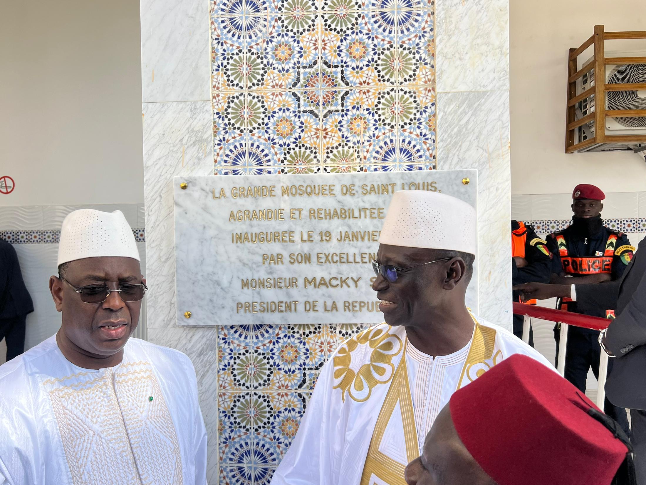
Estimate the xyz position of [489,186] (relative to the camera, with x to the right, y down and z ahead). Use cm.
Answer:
(80, -27, 261)

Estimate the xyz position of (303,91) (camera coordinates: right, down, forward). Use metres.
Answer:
(-0.10, -0.75, 2.66)

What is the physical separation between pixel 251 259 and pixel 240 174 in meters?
0.43

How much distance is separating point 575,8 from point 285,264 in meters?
5.42

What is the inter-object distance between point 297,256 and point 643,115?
4.70 meters

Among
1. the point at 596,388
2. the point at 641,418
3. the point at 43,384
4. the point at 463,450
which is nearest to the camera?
the point at 463,450

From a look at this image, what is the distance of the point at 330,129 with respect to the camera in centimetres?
266

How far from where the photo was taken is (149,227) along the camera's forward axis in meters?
2.71

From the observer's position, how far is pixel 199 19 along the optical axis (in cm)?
266

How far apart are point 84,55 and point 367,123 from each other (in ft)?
16.6

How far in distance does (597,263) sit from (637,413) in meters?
2.53

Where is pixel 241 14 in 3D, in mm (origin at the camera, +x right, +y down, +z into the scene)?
(-403, -1127, 2661)

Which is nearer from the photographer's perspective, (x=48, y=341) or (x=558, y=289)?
(x=48, y=341)

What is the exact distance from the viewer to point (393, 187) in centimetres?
262

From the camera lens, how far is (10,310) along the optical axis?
19.8 feet

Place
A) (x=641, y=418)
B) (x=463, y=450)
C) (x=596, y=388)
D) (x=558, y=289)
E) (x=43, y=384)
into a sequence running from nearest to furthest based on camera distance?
(x=463, y=450) → (x=43, y=384) → (x=641, y=418) → (x=558, y=289) → (x=596, y=388)

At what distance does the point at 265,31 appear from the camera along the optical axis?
2.65 meters

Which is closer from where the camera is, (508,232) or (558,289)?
(508,232)

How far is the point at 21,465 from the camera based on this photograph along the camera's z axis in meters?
1.46

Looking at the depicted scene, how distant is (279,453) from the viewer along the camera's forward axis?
8.77 feet

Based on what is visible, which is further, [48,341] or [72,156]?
[72,156]

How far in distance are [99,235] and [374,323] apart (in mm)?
1447

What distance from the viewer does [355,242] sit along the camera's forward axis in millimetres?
2655
